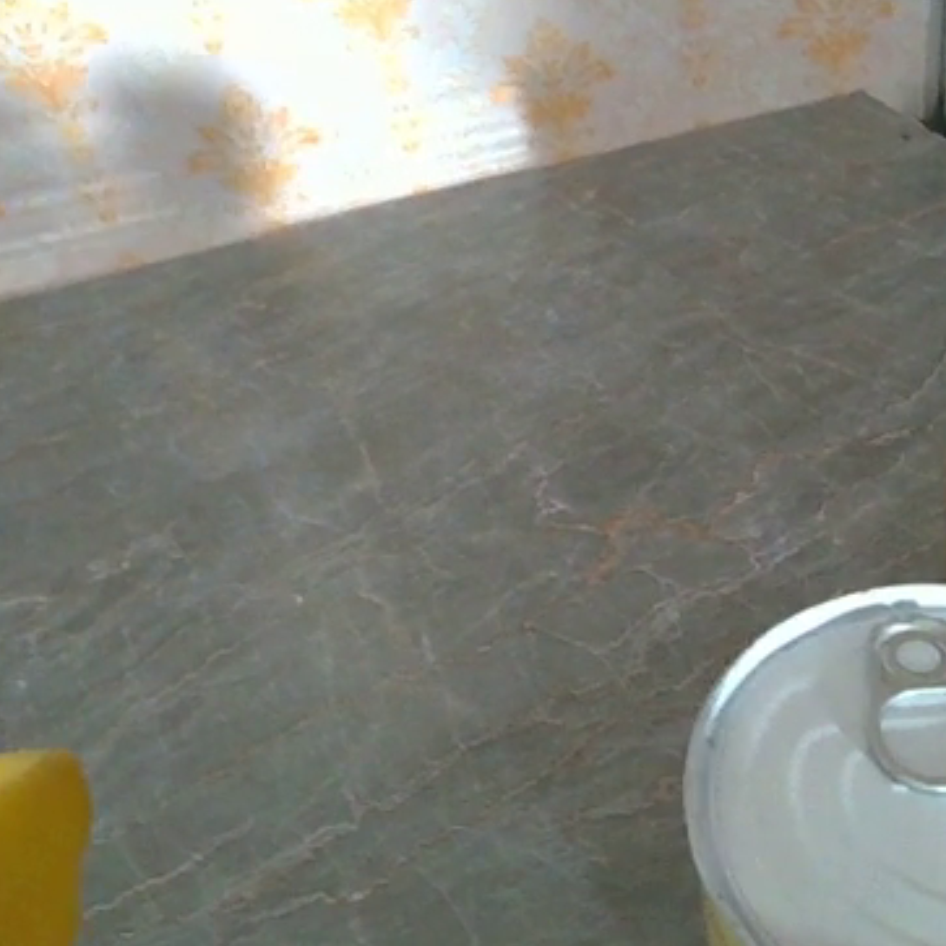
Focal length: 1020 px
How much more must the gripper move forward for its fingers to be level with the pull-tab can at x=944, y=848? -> 2.4 cm
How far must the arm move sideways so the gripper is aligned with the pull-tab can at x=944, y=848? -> right: 4.4 cm
